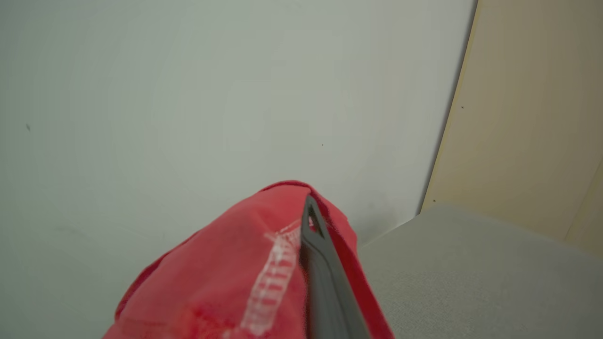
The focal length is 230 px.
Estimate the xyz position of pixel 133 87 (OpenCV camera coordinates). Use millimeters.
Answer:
(-240, -143, 318)

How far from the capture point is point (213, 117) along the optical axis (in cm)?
39.8

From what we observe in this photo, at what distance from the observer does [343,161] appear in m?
0.623

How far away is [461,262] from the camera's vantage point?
1.368ft

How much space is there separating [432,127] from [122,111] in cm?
86.8

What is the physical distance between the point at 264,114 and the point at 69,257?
0.397 m

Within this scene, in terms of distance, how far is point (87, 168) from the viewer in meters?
0.317

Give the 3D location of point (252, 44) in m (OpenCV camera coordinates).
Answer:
(-0.084, -0.248, 0.391)

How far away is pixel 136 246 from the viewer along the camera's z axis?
1.302ft

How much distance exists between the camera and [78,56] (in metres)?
0.270

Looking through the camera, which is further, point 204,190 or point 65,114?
point 204,190

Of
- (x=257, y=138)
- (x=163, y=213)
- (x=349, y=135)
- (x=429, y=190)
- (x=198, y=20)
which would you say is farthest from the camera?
(x=429, y=190)

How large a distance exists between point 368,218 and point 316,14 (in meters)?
0.592

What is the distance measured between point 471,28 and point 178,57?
91.3 centimetres

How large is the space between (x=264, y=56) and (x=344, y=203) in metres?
0.441

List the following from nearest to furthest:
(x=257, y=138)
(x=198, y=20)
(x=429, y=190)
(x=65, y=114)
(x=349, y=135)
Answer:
(x=65, y=114)
(x=198, y=20)
(x=257, y=138)
(x=349, y=135)
(x=429, y=190)

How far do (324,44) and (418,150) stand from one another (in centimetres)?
51.7

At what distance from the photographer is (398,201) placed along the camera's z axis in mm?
848

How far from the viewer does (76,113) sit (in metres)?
0.288

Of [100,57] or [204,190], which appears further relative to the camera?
[204,190]

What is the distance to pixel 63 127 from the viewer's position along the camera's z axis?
0.936 ft

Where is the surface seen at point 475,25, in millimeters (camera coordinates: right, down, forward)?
(579, -540, 726)

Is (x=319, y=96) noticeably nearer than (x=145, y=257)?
No
